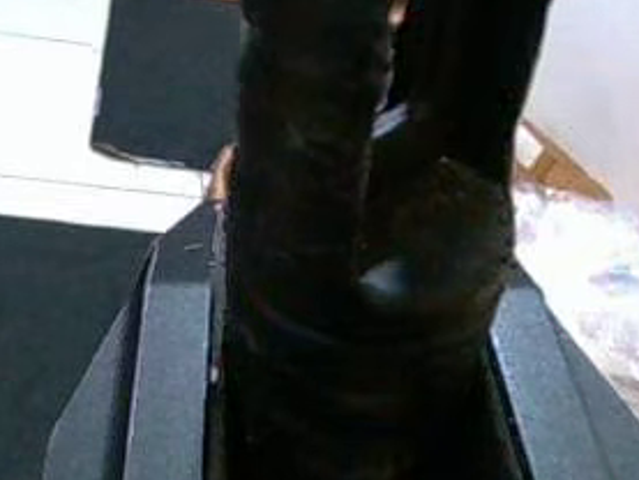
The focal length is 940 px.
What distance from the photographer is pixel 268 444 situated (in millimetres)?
78

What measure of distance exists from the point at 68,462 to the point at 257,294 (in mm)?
19

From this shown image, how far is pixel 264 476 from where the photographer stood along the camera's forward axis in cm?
8.1

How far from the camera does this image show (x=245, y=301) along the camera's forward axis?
0.229ft

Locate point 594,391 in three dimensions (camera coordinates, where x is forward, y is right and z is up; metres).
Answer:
(0.079, 0.022, -0.012)

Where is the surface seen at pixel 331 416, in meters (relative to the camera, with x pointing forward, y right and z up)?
(0.074, 0.001, -0.013)

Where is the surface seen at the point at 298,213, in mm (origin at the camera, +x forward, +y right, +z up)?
(63, -1, 2)

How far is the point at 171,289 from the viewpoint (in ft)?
0.270

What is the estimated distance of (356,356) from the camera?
0.230 feet

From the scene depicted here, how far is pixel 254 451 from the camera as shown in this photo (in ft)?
0.261

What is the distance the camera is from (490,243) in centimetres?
7.2

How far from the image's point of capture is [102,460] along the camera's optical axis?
0.070 m

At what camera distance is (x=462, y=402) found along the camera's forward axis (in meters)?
0.079

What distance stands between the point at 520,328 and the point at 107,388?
3.5 centimetres
